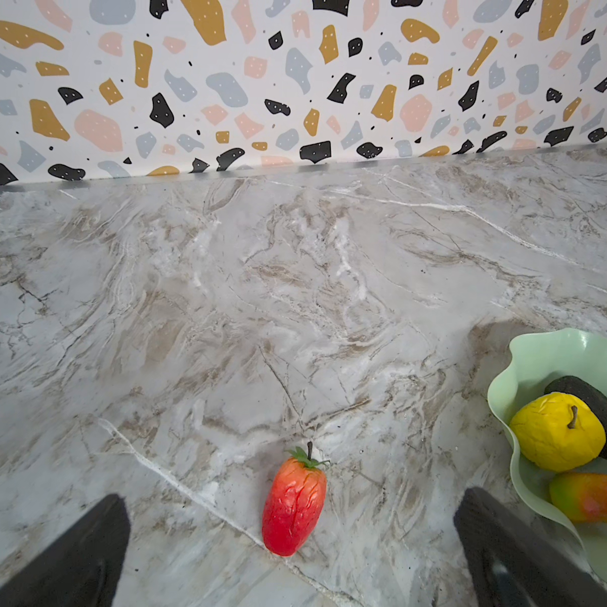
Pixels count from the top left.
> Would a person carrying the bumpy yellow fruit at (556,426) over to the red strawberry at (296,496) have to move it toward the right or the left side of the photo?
left
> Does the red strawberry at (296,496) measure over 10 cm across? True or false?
false
